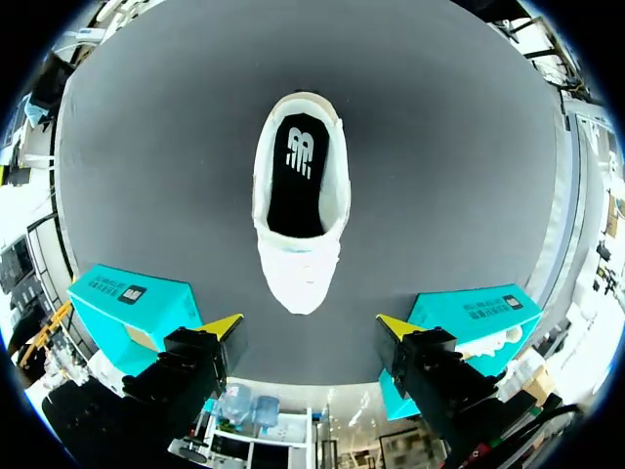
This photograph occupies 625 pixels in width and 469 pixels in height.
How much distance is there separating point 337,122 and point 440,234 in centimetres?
25.8

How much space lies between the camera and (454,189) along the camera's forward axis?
0.887 ft

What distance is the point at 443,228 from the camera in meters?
0.295

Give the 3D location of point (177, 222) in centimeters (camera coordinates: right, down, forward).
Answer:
(-22.3, -2.9, 29.2)

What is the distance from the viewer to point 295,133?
0.207 meters

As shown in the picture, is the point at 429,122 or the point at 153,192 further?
the point at 153,192

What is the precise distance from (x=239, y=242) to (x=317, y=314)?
7.28 inches

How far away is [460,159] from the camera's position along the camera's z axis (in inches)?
9.91

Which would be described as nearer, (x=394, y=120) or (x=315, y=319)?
(x=394, y=120)

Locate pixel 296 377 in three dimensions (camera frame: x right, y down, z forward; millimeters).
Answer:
(-37, 352, 442)

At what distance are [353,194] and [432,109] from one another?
0.189 m

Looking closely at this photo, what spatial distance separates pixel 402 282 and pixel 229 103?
1.305ft

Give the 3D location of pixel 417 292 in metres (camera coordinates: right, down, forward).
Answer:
(0.199, 0.099, 0.342)

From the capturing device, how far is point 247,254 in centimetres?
31.2

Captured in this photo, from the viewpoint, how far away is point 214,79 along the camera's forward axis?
211 mm

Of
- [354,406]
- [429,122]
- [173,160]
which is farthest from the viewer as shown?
[354,406]

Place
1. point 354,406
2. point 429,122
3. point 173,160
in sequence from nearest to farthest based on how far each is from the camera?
point 429,122, point 173,160, point 354,406

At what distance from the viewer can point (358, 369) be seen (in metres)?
0.431

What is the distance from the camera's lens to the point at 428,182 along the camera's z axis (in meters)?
0.268

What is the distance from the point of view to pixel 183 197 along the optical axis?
278 millimetres

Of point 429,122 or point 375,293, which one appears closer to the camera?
point 429,122

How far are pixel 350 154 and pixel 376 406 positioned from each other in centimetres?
307.6

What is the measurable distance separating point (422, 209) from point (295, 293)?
0.225 meters
